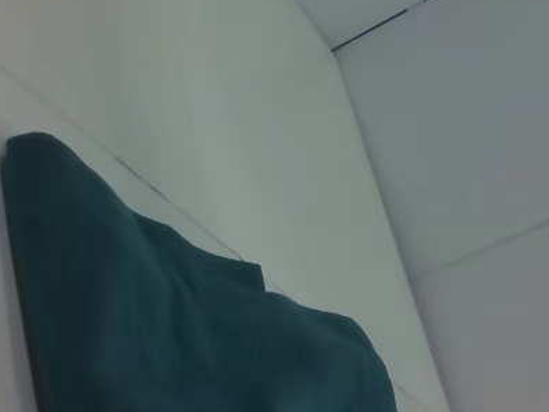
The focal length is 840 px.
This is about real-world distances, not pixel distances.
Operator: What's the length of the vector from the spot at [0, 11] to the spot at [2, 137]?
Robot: I get 8.1 centimetres.
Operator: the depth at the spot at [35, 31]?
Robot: Maybe 43.4 centimetres.
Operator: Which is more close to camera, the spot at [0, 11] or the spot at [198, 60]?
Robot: That would be the spot at [0, 11].
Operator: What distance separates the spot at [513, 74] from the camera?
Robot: Its depth is about 108.9 centimetres.
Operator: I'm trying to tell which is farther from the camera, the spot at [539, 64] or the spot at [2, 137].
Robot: That would be the spot at [539, 64].
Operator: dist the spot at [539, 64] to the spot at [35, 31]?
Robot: Roughly 78.7 centimetres in a straight line.
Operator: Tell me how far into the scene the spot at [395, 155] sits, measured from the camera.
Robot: The camera is 113.0 centimetres from the spot at [395, 155].
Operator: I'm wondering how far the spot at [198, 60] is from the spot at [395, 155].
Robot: My estimate is 51.6 centimetres.
